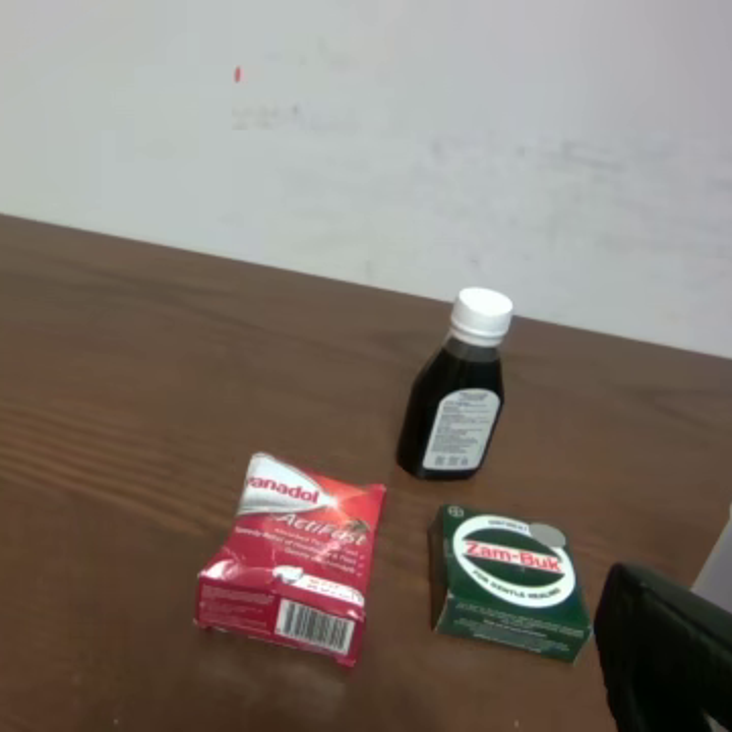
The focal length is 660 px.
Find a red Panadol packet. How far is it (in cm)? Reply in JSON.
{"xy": [285, 578], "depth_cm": 26.7}
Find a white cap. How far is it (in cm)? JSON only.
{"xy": [482, 308], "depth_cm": 33.6}
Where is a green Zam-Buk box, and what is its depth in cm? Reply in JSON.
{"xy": [505, 590], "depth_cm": 28.7}
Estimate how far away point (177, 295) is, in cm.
56.6
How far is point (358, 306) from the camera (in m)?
0.583
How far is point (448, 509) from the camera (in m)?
0.331
